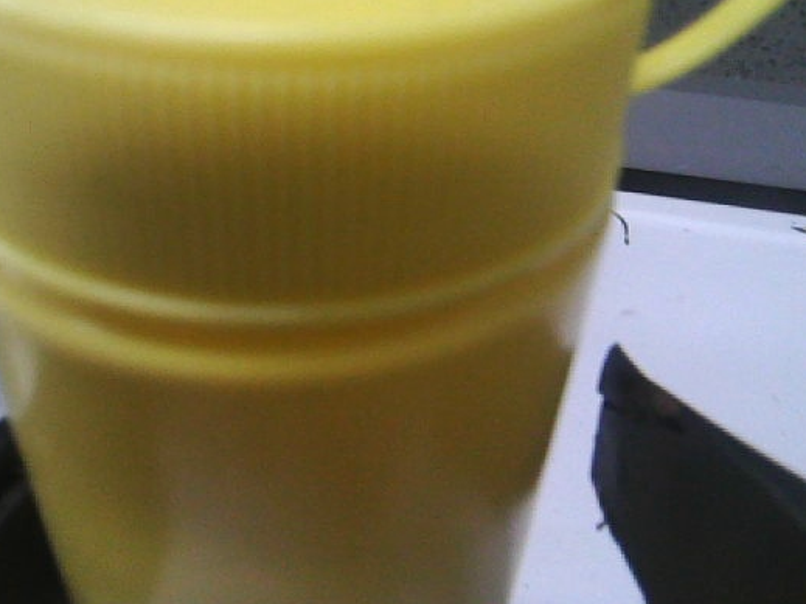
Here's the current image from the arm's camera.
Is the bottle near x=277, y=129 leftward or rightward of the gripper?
left
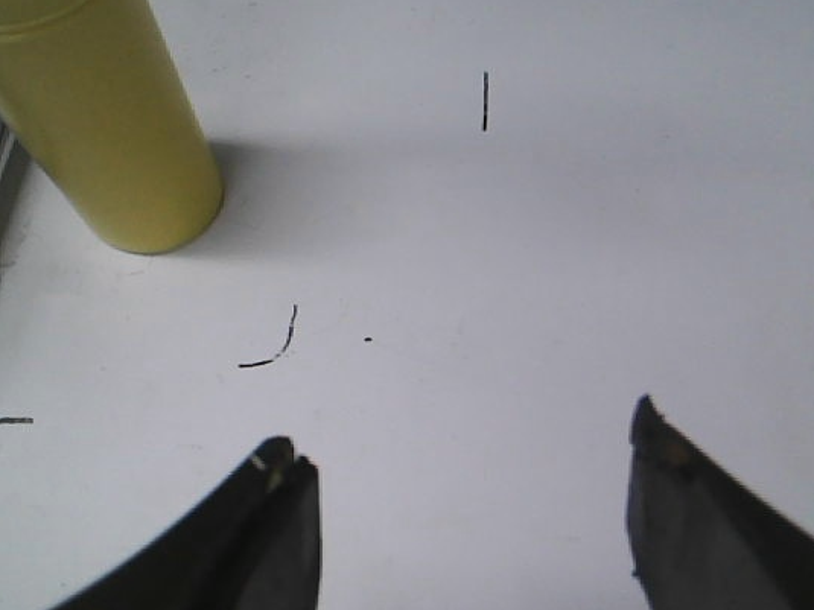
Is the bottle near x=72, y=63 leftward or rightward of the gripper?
left
